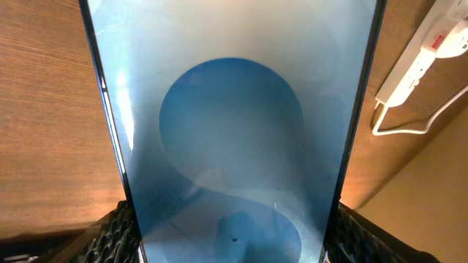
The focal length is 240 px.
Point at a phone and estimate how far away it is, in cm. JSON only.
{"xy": [232, 75], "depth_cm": 6.9}
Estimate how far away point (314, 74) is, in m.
0.068
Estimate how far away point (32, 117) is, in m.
0.216
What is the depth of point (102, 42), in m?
0.065
